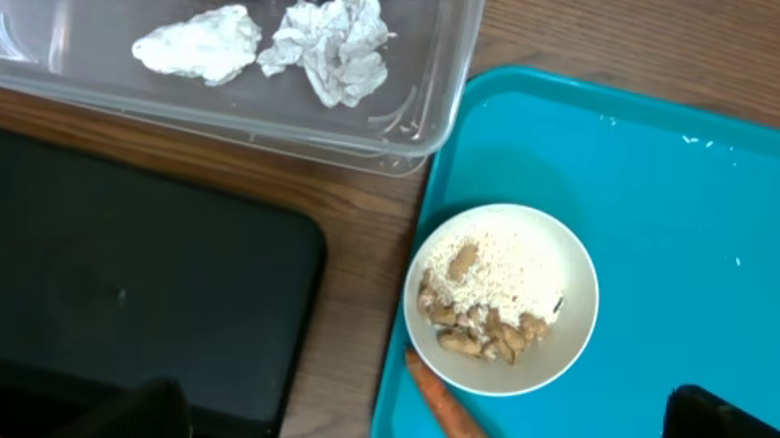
The width across the bowl at [488, 378] works out to 4.8 inches.
The distance from the camera to the teal tray at [691, 192] is 14.5 inches.
